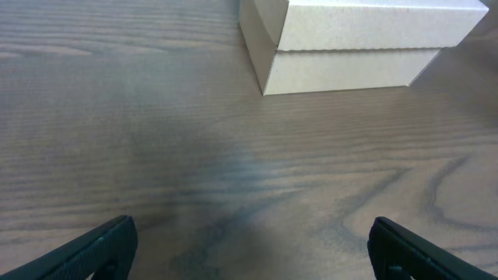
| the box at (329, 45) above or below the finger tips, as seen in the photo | above |
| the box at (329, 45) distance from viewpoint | 21.8 cm |
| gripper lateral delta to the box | 6.8 cm to the right |
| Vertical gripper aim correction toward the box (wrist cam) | up |
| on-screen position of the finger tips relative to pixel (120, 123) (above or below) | below |
